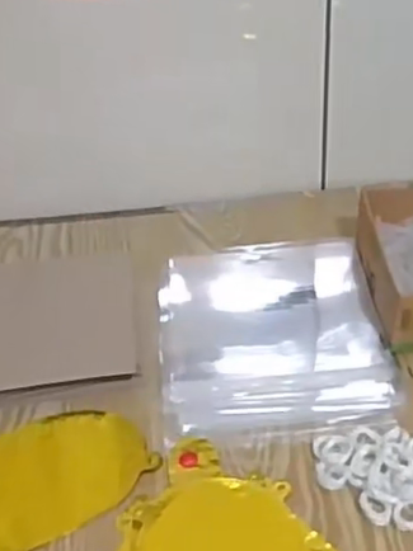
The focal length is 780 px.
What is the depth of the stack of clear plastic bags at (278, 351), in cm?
76.7
